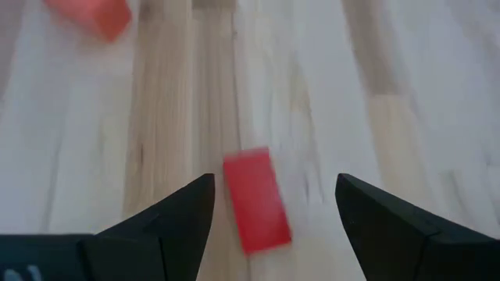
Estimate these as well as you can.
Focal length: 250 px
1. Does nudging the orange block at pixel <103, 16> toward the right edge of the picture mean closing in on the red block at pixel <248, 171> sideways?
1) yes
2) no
1)
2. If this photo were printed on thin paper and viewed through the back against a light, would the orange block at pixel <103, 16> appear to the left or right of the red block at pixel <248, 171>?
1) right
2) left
1)
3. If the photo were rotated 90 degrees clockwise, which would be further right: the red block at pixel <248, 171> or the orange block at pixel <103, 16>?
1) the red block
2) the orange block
2)
